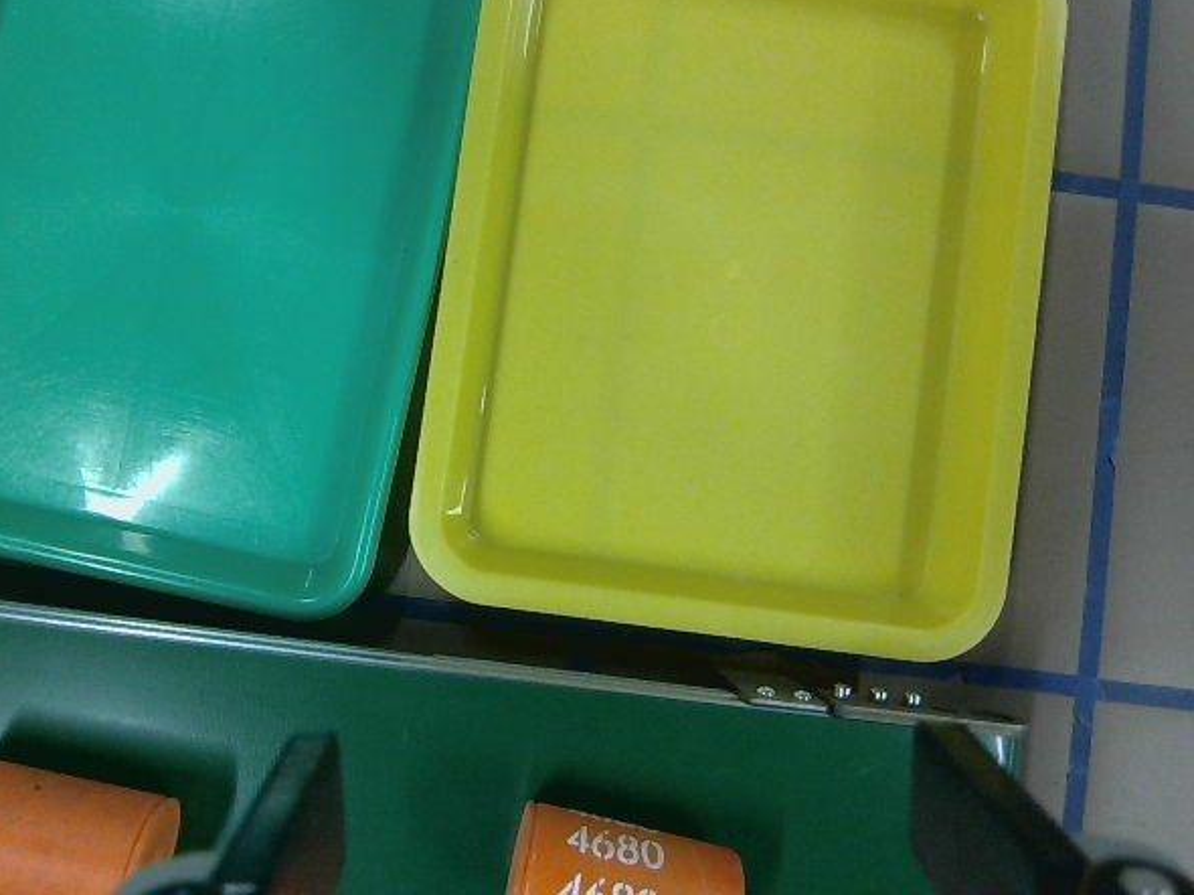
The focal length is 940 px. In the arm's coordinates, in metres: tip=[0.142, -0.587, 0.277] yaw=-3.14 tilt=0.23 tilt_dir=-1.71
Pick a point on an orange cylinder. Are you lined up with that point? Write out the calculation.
Orange cylinder: at (1, 829)
Where the gripper would land: (563, 610)
Offset right in the picture ≈ -0.208 m
Offset up in the picture ≈ -0.070 m
Picture right, in the arm's axes = (cos(yaw), sin(yaw)) = (cos(-3.14), sin(-3.14)) = (-1.000, -0.002)
Picture up, in the arm's axes = (-sin(yaw), cos(yaw)) = (0.002, -1.000)
Move = offset right * picture right + offset up * picture up = -0.208 * (-1.000, -0.002) + (-0.070) * (0.002, -1.000) = (0.208, 0.070) m
Target = tip + move = (0.142, -0.587) + (0.208, 0.070) = (0.350, -0.517) m
Length of the move = sqrt(0.208^2 + 0.070^2) = 0.219 m
Lined up (within 0.02 m)? 0.219 >= 0.02, so no
